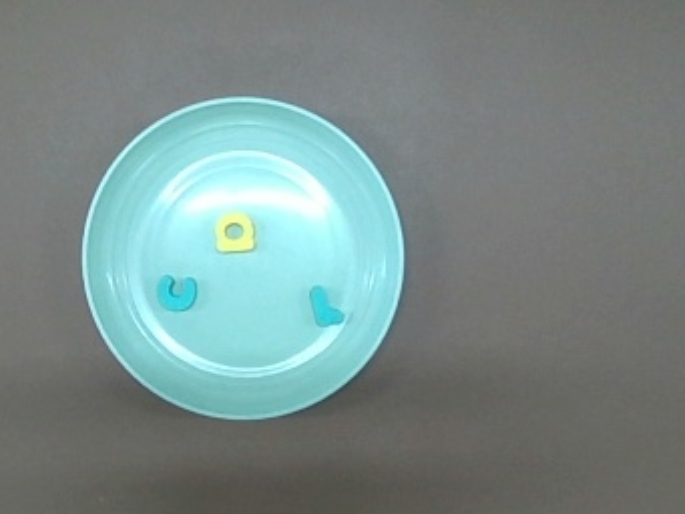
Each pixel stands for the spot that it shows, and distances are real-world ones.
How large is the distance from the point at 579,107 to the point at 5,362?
0.405 metres

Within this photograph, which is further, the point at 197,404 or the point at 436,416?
the point at 436,416

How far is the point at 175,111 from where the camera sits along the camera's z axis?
49.6 centimetres

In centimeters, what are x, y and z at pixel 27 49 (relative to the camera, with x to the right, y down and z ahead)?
(-20.2, -13.3, 48.9)

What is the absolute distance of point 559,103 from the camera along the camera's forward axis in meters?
0.513

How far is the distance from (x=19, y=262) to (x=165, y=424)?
0.143 metres

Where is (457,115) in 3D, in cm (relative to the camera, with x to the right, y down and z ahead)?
(7.1, -8.9, 50.9)

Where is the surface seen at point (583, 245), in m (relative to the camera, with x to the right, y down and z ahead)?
(0.153, -0.006, 0.515)

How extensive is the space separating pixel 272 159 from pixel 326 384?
145 millimetres

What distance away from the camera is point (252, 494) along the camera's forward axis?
502 millimetres

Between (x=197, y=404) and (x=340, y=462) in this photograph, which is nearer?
(x=197, y=404)

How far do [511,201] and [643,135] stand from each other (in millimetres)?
94

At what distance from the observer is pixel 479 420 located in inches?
20.15

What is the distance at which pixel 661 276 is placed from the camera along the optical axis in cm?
51.9

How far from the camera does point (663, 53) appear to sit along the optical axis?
0.517 meters

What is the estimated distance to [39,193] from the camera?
0.490 meters

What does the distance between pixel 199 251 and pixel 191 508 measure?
17.0 cm

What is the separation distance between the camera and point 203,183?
0.493 meters

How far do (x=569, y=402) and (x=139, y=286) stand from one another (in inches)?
11.35

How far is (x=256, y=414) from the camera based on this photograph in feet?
1.565
